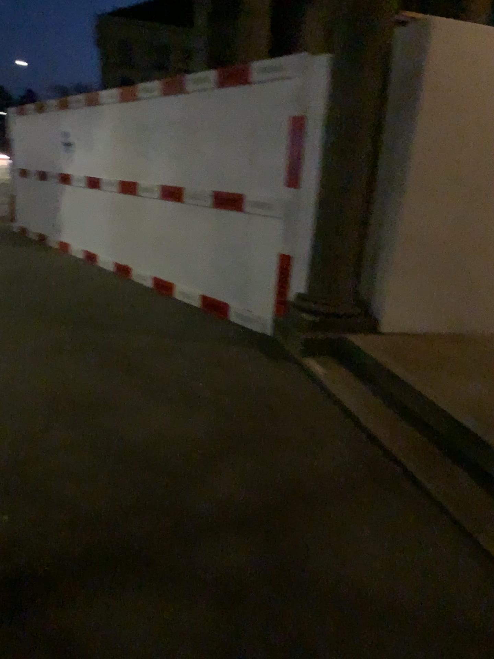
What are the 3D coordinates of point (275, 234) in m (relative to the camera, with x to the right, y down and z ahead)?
(0.24, -0.72, 4.46)

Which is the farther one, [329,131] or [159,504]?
[329,131]

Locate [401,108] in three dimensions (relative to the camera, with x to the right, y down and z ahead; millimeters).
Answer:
(1076, -1483, 3795)

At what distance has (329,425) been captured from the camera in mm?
3020

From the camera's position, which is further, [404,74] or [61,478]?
[404,74]

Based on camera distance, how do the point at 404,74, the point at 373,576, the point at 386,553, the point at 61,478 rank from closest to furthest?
the point at 373,576 → the point at 386,553 → the point at 61,478 → the point at 404,74

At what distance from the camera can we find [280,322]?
4.28 meters

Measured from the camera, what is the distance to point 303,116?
3988mm

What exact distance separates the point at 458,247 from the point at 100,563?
3276 millimetres

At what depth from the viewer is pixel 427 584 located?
6.18ft

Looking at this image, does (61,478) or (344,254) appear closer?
(61,478)

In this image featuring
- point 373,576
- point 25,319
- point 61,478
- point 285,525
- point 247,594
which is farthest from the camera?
point 25,319

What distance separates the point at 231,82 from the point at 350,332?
2328 millimetres

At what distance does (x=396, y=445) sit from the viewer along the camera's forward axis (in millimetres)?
2795

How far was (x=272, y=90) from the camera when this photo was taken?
4.19 metres

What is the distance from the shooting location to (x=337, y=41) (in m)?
3.64

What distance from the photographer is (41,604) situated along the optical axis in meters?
1.69

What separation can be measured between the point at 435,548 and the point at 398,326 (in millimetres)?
2226

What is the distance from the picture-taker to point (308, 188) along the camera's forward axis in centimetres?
402

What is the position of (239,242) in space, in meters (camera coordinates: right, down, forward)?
(-0.06, -0.70, 4.80)

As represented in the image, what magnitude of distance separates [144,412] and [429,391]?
1623 mm

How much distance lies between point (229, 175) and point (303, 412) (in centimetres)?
244

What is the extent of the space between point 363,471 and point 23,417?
5.77 ft
